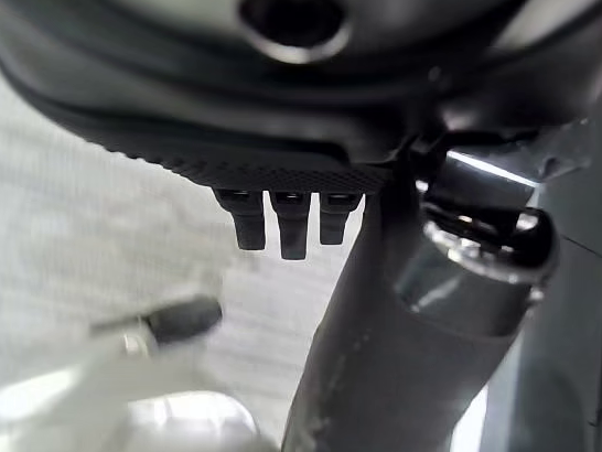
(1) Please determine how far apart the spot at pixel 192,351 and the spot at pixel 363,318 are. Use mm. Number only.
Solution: 570
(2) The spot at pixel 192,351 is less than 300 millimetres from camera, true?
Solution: no
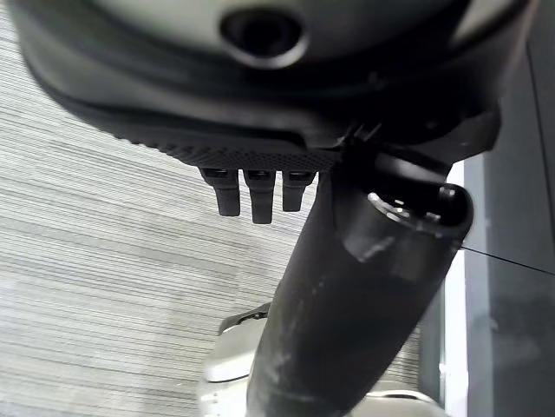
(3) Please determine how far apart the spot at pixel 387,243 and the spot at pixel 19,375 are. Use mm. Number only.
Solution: 672
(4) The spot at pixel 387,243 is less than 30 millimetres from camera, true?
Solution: no
